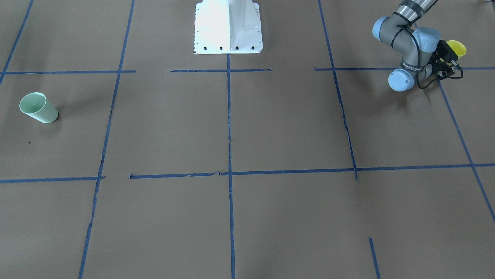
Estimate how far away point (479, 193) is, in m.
0.845
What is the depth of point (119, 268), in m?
0.715
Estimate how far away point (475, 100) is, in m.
0.995
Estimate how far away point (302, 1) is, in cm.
117.2
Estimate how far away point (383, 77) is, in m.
1.017
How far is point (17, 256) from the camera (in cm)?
71.9
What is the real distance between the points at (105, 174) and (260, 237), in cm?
50.5
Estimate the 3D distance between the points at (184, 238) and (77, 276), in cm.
28.5
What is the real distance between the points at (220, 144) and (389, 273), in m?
0.616
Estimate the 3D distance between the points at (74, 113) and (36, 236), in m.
0.387
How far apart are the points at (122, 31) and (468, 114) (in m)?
1.339
